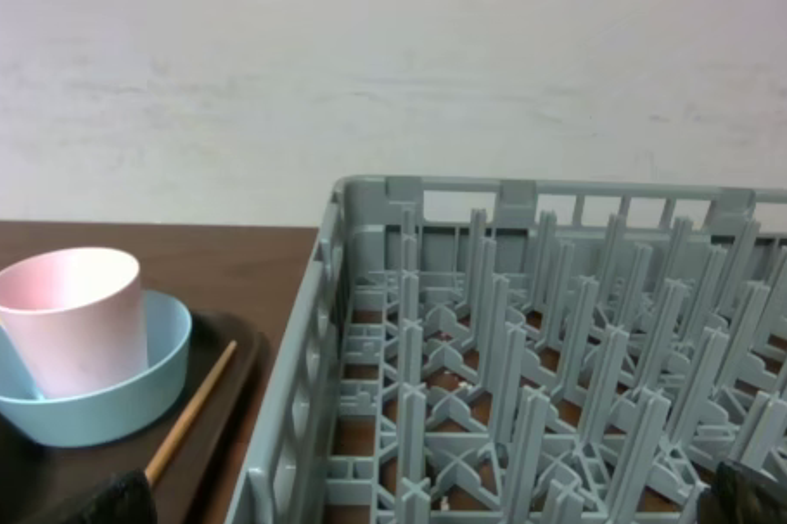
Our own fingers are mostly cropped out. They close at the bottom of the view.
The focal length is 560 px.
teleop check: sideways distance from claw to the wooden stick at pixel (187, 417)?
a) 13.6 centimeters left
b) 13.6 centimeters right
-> a) 13.6 centimeters left
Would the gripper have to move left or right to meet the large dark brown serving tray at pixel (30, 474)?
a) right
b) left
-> b) left
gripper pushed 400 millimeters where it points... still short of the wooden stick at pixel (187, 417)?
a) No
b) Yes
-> a) No
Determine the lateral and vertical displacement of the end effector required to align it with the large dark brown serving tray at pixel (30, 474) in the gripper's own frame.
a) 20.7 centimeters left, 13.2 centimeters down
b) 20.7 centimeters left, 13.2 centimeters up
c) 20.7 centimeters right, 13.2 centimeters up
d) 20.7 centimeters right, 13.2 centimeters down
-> a) 20.7 centimeters left, 13.2 centimeters down
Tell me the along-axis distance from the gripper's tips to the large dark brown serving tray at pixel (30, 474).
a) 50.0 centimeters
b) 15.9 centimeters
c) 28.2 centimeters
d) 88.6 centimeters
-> b) 15.9 centimeters
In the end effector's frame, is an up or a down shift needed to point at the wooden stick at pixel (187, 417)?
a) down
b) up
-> a) down
